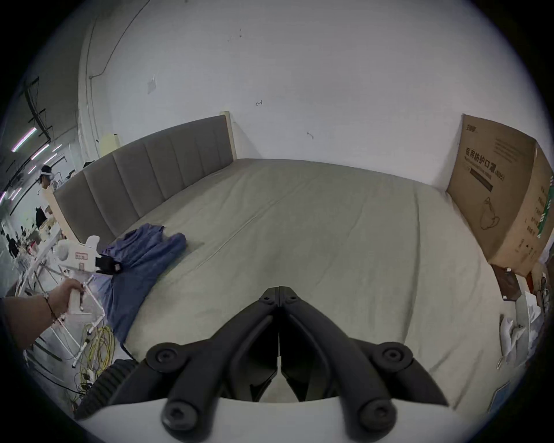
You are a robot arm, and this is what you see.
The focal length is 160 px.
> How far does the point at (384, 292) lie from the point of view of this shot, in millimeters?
279 millimetres
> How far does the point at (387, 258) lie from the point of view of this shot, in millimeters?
346 millimetres
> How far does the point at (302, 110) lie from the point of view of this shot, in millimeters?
812 millimetres
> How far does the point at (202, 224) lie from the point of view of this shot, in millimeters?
526 millimetres
